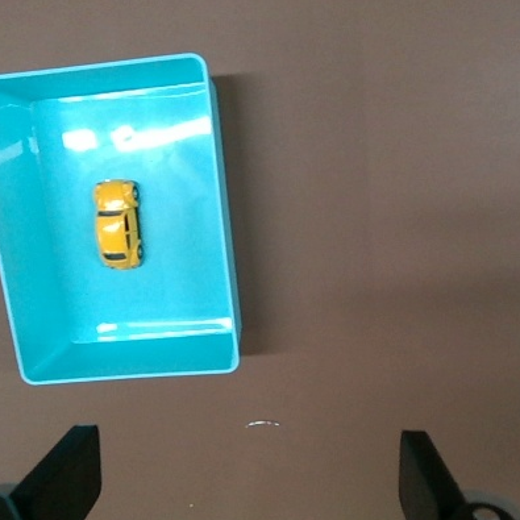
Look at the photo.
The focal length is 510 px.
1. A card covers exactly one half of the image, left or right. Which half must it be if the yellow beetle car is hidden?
Left.
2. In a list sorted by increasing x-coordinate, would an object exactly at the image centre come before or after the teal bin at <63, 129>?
After.
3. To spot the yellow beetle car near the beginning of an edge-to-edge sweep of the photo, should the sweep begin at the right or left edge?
Left.
